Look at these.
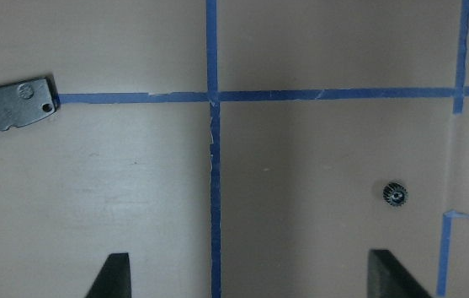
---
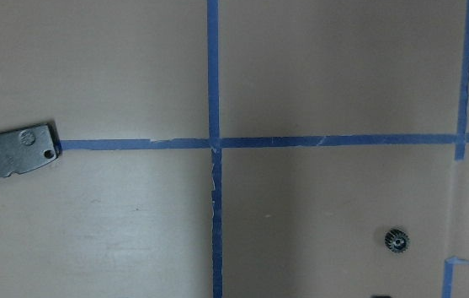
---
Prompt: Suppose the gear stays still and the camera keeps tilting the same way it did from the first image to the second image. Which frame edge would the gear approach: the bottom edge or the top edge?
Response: The bottom edge.

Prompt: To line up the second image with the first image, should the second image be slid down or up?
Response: Up.

